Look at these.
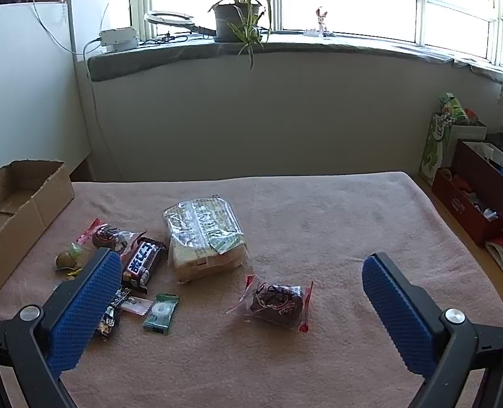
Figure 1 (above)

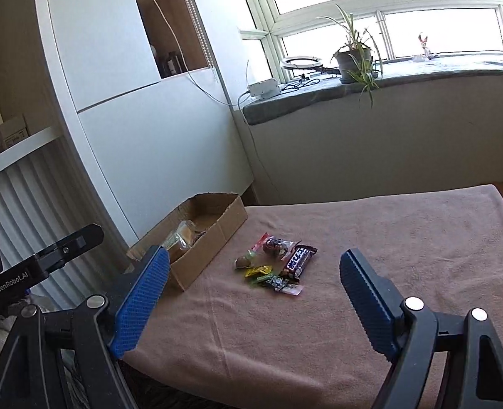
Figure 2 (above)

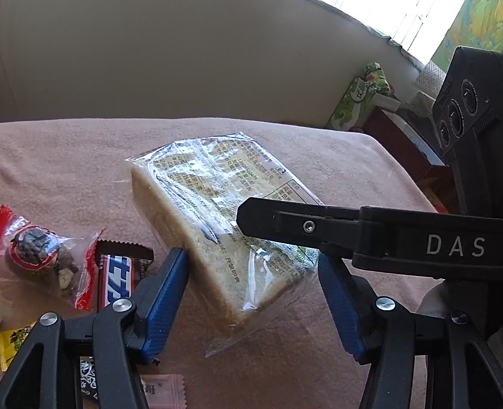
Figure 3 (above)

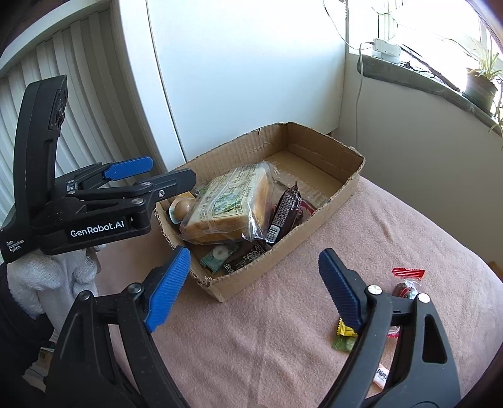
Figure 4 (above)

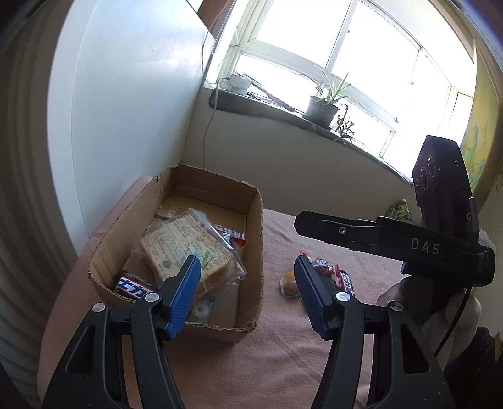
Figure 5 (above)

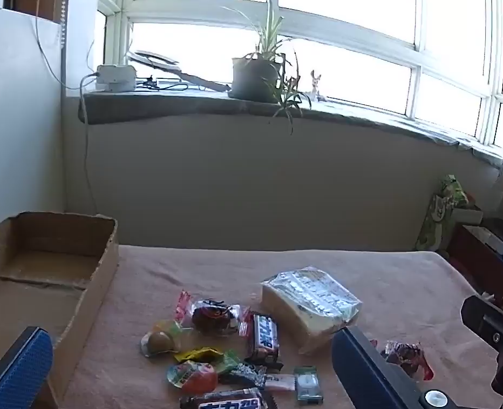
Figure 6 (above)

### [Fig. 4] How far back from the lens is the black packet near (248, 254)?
Approximately 8.0 inches.

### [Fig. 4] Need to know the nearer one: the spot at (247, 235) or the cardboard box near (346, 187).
The spot at (247, 235).

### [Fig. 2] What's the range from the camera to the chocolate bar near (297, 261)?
Approximately 16.0 inches.

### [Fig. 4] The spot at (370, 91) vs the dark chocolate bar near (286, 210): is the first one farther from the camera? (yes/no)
Yes.

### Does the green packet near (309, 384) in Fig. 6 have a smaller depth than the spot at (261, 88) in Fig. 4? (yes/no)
Yes.

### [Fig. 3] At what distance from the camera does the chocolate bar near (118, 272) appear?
Approximately 5.3 inches.

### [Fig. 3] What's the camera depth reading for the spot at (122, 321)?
Approximately 2.8 inches.

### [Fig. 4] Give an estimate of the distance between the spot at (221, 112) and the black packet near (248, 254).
Approximately 10.1 inches.

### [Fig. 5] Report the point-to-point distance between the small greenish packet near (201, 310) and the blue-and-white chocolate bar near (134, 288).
Approximately 3.1 inches.

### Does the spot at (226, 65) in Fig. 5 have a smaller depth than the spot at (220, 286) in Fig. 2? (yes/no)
No.

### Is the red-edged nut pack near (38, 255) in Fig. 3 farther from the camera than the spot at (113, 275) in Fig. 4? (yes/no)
No.

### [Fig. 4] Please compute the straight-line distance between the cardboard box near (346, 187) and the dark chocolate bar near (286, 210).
Approximately 3.2 inches.

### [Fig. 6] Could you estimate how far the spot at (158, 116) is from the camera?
Approximately 31.5 inches.

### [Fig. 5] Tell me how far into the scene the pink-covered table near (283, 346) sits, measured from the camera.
Approximately 7.4 inches.

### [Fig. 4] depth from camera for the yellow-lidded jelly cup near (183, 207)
Approximately 9.0 inches.

